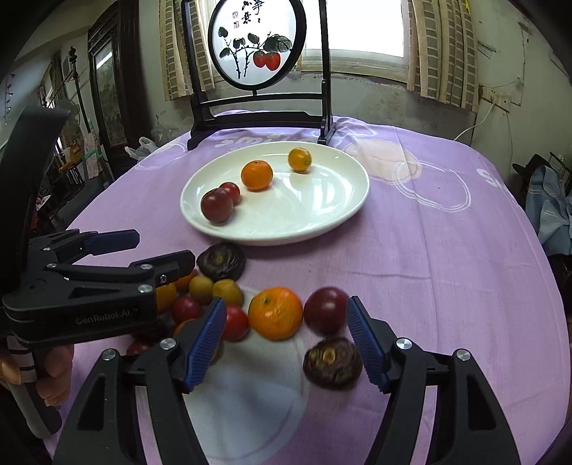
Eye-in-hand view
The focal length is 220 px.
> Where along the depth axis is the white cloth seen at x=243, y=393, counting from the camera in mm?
136 millimetres.
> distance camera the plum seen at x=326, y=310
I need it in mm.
151 millimetres.
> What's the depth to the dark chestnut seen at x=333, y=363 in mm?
131 millimetres.
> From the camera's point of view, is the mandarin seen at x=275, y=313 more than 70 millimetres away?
Yes.
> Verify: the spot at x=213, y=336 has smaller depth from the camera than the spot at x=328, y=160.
Yes.
